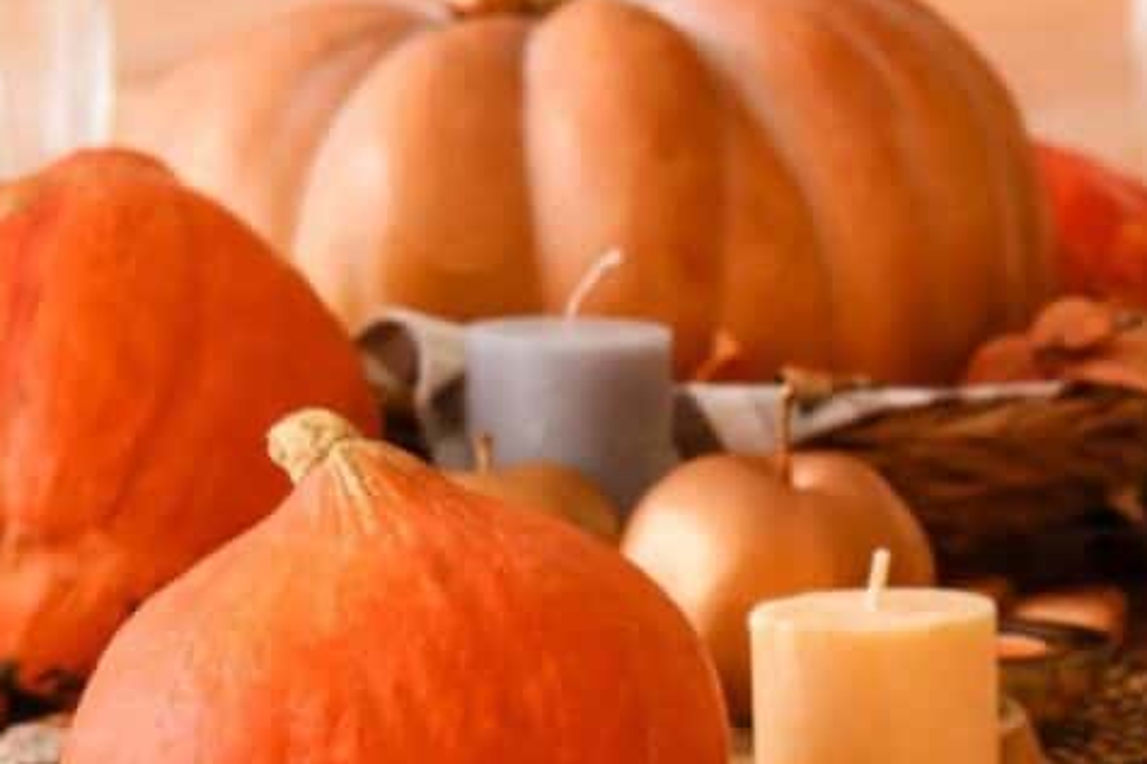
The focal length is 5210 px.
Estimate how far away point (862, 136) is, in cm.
184.7
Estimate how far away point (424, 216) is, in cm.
178.4
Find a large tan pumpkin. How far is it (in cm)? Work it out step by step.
Location: (635, 153)
Edges: (158, 100), (1044, 204)
Size in pixels = √((1044 - 158)² + (204 - 100)²) = 892 px
True size ≈ 31.3 cm
Distance = focal length × true size / size in pixels = 5210 × 31.3 / 892 = 182.8 cm
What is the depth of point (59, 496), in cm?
152.5
